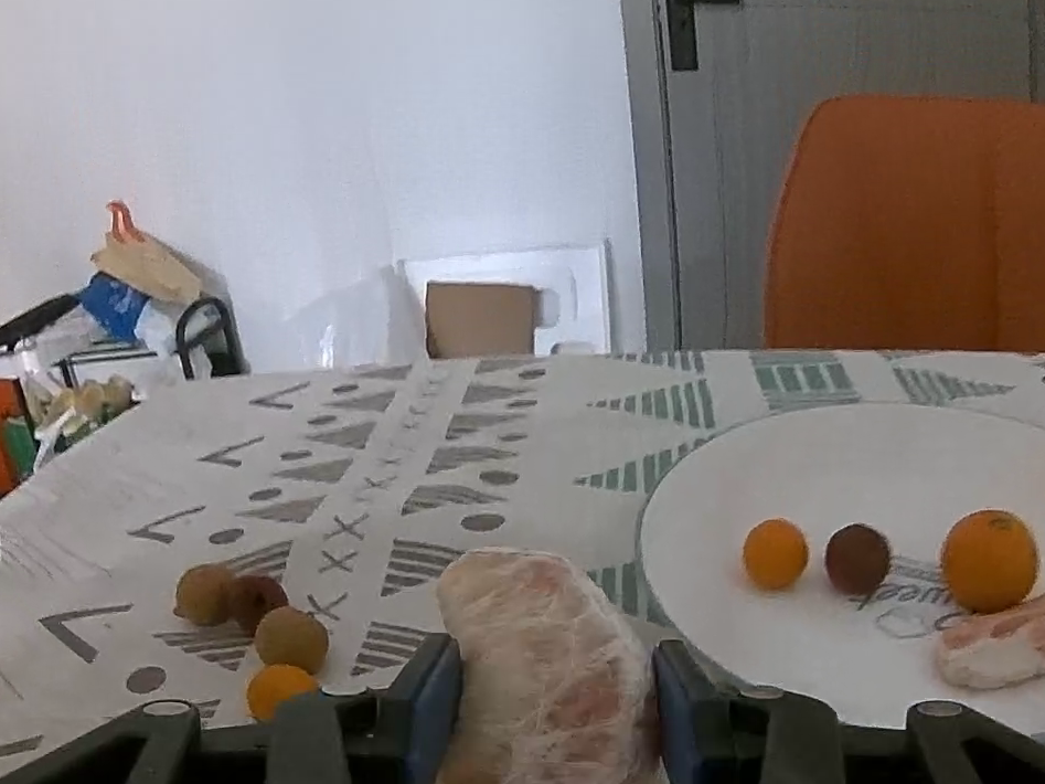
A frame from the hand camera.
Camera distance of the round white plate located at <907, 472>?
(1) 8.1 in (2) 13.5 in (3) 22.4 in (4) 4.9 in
(2) 13.5 in
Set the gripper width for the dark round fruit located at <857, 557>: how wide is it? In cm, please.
2.7 cm
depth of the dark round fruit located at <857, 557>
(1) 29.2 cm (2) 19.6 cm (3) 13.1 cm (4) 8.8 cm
(1) 29.2 cm
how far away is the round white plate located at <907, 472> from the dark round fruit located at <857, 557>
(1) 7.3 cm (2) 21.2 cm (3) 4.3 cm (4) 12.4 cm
(1) 7.3 cm
